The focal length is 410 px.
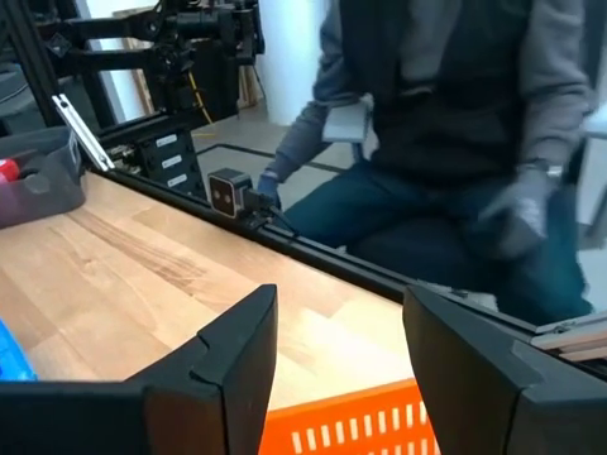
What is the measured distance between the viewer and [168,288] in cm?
40.4

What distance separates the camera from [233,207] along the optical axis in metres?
0.487

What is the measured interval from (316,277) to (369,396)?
19.6 centimetres

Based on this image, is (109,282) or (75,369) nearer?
(75,369)

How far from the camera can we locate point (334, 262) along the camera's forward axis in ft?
1.342

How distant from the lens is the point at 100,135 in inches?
34.15

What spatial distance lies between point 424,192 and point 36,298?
0.596 metres

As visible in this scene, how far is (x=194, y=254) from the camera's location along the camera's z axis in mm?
456

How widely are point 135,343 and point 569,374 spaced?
342 mm

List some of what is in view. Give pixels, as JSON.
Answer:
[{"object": "seated person", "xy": [448, 140]}]

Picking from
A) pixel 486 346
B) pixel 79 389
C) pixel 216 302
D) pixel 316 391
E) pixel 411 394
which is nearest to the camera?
pixel 79 389

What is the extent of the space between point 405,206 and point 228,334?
68.5 cm

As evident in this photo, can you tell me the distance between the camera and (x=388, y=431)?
211 mm

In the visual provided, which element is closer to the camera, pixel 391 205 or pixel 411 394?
pixel 411 394

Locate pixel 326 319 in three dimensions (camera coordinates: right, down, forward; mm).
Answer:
(20, 78, 346)

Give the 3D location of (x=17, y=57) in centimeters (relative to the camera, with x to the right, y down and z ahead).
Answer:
(-50.0, -29.7, 70.6)

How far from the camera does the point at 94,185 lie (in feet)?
2.276

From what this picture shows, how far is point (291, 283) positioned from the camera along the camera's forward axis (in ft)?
1.284
